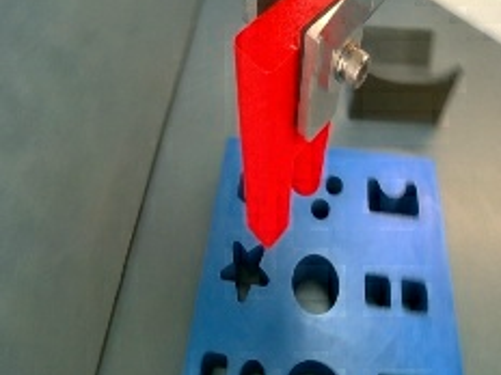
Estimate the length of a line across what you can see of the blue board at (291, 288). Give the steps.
Actual span ≈ 22.7 cm
Edges: (199, 288), (450, 288)
Span in the image = 450 - 199 = 251 px
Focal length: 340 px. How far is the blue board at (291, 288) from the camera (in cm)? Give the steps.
Distance from the camera = focal length * actual span / span in the image = 340 * 22.7 / 251 = 30.7 cm
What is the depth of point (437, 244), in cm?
32.0
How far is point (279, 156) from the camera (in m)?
0.147
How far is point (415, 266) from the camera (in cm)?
31.2
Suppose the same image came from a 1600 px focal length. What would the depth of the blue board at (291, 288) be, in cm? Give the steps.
Distance from the camera = focal length * actual span / span in the image = 1600 * 22.7 / 251 = 144.7 cm
